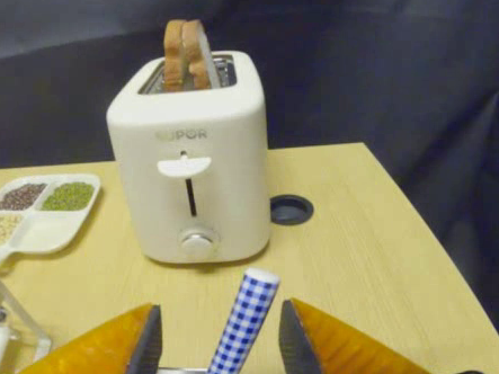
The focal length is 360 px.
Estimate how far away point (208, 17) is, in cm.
51.1
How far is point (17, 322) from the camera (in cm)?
24.2
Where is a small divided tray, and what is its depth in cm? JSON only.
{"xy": [39, 232], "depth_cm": 36.5}
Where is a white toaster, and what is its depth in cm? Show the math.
Position in the image: (190, 133)
Edges: (118, 167), (266, 152)
Size in pixels = sqrt((266 - 118)**2 + (167 - 152)**2) = 149 px
Actual size ~ 11.0 cm
Depth = focal length * actual size / size in pixels = 360 * 11.0 / 149 = 26.6 cm
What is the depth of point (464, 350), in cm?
18.8
